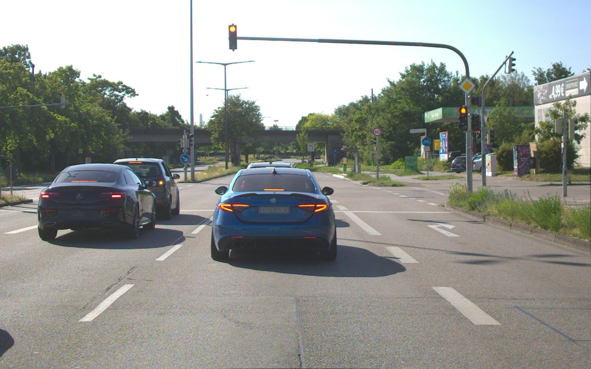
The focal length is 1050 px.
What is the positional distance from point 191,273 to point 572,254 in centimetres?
716

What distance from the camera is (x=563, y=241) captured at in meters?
20.6

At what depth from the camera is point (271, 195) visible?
606 inches

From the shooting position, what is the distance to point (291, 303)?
37.1ft

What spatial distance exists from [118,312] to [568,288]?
571cm

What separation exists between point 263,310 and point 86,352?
2.76m

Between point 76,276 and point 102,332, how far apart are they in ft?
14.9

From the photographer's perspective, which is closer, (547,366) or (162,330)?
(547,366)

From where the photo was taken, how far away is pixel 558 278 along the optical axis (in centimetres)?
1426

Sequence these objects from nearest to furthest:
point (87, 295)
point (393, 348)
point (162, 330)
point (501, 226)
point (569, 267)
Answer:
1. point (393, 348)
2. point (162, 330)
3. point (87, 295)
4. point (569, 267)
5. point (501, 226)

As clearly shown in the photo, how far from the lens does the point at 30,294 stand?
39.1ft

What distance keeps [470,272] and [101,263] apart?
17.6 ft

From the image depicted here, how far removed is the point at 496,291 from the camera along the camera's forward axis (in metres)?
12.6

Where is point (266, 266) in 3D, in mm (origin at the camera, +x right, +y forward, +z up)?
(-396, 15282, -1238)

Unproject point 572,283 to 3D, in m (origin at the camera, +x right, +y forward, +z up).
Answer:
(3.58, 13.54, -1.31)

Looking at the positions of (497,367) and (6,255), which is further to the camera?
(6,255)

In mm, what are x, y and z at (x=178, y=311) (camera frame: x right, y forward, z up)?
(-1176, 10757, -1331)

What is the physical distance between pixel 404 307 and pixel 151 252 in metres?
6.96

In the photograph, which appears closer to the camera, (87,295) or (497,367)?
(497,367)

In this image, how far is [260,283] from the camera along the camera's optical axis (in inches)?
517

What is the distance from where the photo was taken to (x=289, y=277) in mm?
13845

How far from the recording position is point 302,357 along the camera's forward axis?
826 cm

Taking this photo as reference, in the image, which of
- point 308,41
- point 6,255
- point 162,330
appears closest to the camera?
point 162,330
